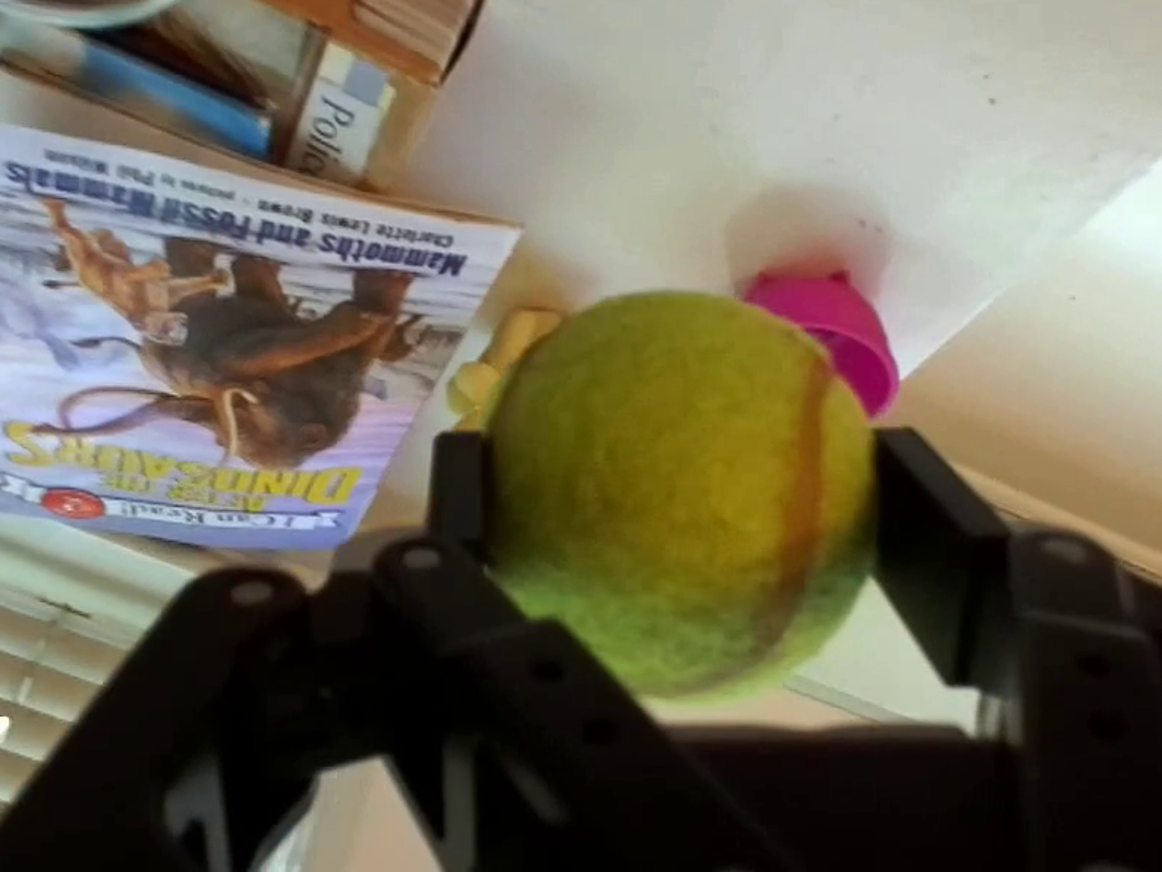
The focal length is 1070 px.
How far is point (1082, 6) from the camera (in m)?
0.277
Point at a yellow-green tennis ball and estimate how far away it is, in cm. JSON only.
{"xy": [683, 441], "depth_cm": 14.1}
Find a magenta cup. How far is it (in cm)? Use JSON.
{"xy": [819, 302], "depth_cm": 34.7}
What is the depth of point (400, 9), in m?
0.282
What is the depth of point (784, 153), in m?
0.333
